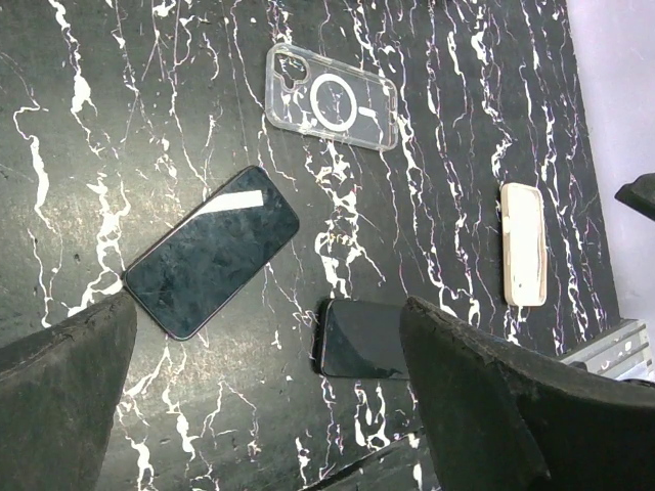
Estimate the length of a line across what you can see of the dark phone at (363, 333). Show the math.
True size ≈ 7.1 cm
Endpoints: (362, 378), (364, 302)
Apparent size = √((364 − 362)² + (378 − 302)²) = 76 px
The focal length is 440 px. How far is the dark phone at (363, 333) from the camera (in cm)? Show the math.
Distance = focal length × true size / apparent size = 440 × 7.1 / 76 = 41.1 cm
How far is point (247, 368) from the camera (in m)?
0.362
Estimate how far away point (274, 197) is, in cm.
37.6
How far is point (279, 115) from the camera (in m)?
0.396
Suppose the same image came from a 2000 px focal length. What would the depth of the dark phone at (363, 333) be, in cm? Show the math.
Distance = focal length × true size / apparent size = 2000 × 7.1 / 76 = 186.8 cm
